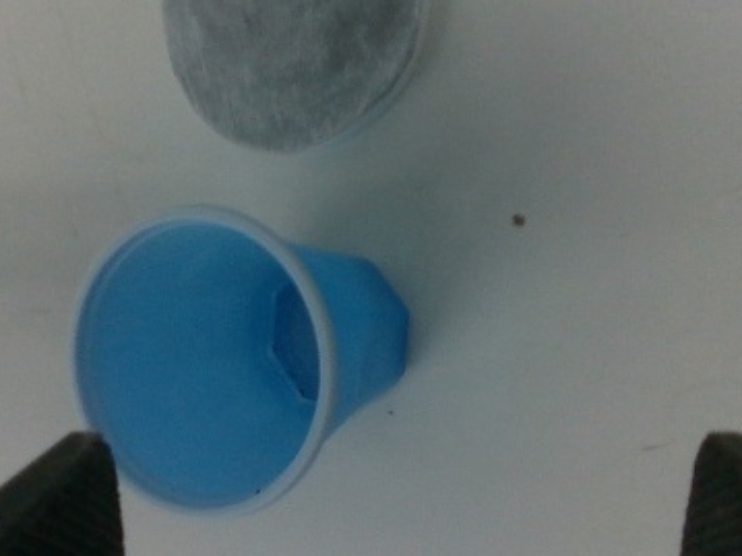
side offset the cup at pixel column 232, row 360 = left: 1.5 in
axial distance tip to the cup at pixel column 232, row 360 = 5.2 in
